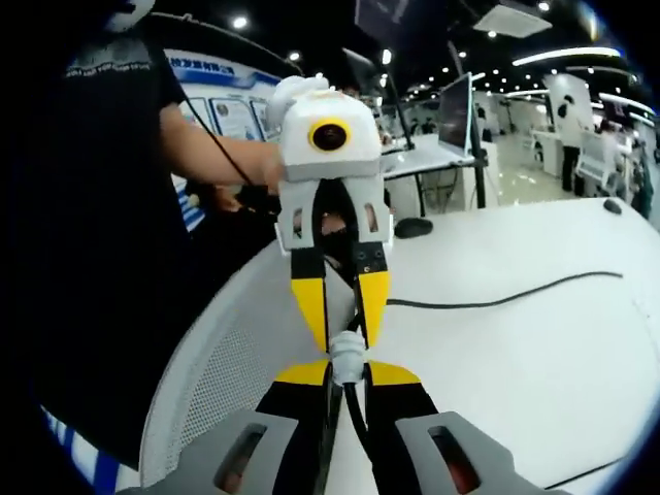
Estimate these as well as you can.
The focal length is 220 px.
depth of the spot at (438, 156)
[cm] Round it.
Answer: Around 56 centimeters.
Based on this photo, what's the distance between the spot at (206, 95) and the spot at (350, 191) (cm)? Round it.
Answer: Around 182 centimeters.
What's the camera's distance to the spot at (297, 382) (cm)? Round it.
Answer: Around 8 centimeters.
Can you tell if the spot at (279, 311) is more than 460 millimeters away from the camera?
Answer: No.
